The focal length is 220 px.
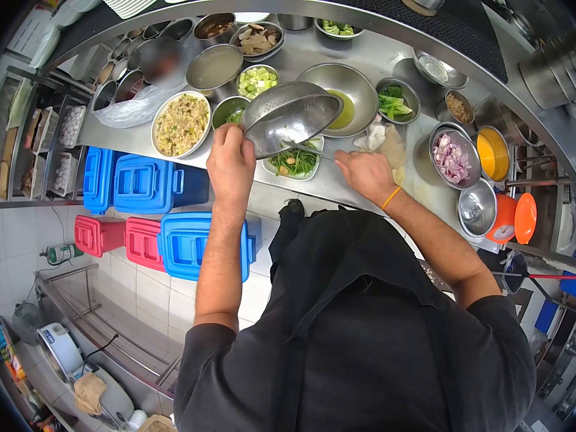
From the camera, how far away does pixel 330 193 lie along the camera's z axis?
2.008 ft

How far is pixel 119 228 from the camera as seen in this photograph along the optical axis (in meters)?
1.275

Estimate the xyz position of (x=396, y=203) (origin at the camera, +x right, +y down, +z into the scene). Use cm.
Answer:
(20.3, -2.4, 38.0)

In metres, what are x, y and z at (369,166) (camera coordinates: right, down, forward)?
(0.156, -0.096, 0.399)

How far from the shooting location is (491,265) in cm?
107.7

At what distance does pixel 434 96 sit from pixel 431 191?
0.372 m

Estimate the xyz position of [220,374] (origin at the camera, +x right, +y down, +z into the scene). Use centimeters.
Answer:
(-7.3, 16.7, 18.2)

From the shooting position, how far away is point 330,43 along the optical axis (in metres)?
0.584

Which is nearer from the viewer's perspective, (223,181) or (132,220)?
(223,181)

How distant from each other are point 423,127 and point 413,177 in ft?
0.555

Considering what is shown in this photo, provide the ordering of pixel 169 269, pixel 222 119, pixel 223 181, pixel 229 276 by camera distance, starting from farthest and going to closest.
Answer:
pixel 169 269, pixel 222 119, pixel 229 276, pixel 223 181

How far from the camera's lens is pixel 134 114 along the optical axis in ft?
1.882

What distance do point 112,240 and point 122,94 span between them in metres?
1.139

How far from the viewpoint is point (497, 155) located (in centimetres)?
47.2

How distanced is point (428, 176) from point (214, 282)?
624 mm

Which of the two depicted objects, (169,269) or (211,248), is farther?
(169,269)

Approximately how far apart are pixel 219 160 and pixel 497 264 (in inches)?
72.60

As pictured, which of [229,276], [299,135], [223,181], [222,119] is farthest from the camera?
[222,119]

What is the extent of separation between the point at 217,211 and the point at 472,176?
0.628 metres

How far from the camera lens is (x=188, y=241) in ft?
3.122

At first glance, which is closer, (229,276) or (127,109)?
(229,276)

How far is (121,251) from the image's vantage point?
5.591 feet

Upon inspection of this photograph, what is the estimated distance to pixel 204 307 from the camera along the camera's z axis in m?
0.371
